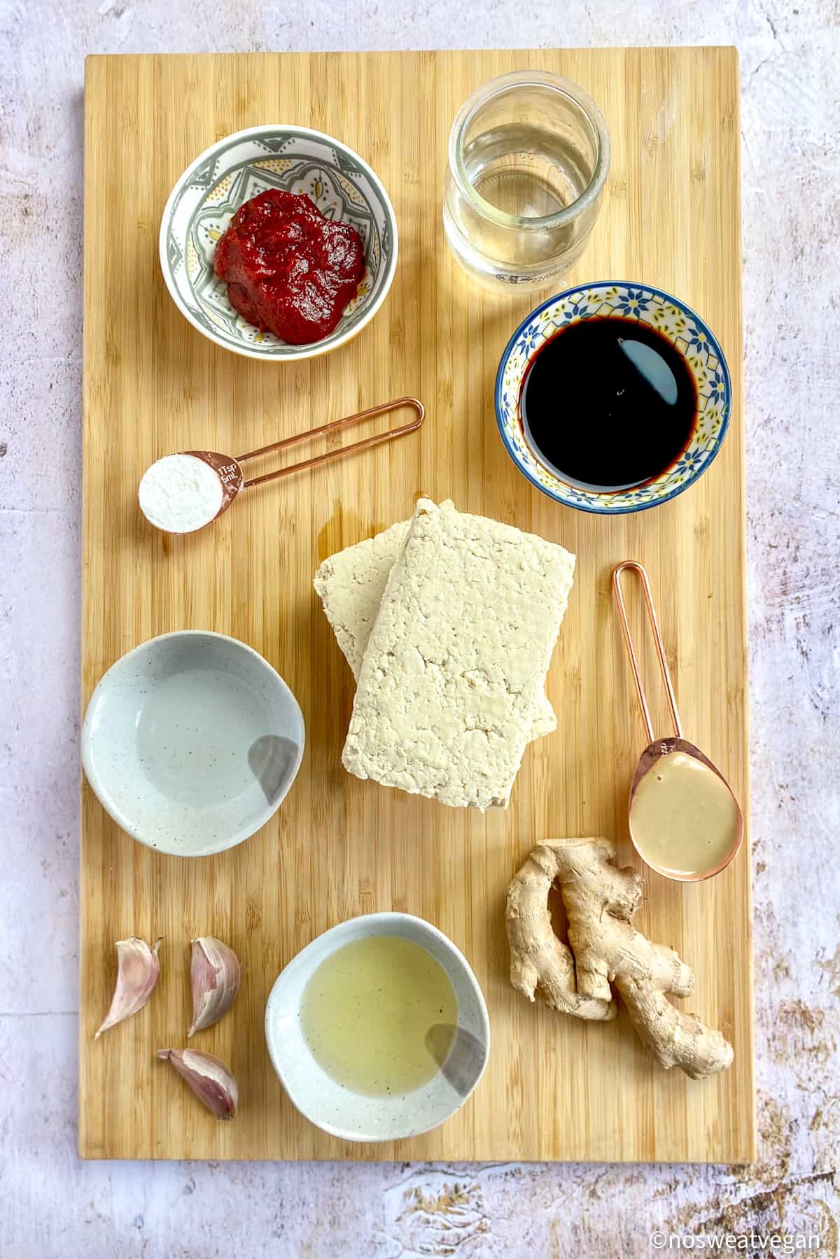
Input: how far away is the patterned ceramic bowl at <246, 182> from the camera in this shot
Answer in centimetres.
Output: Roughly 50.8 centimetres
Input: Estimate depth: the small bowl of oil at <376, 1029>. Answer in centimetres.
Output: Roughly 50.3 centimetres
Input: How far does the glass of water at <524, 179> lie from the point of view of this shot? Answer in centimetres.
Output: Roughly 50.8 centimetres
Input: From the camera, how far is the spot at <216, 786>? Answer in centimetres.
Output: Roughly 50.8 centimetres
